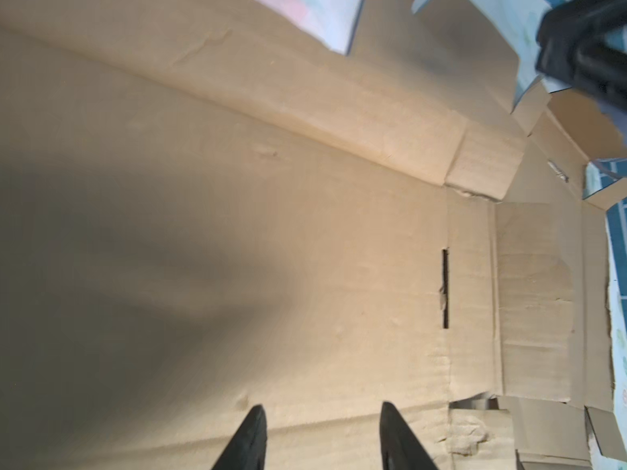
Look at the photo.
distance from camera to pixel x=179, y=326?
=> The camera sees pixel x=179, y=326 at a depth of 13 cm.
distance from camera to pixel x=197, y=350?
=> The camera sees pixel x=197, y=350 at a depth of 13 cm.
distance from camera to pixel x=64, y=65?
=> The camera sees pixel x=64, y=65 at a depth of 13 cm.
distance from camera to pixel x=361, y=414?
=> The camera sees pixel x=361, y=414 at a depth of 16 cm.
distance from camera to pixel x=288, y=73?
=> The camera sees pixel x=288, y=73 at a depth of 17 cm.
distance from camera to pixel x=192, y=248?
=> The camera sees pixel x=192, y=248 at a depth of 14 cm.
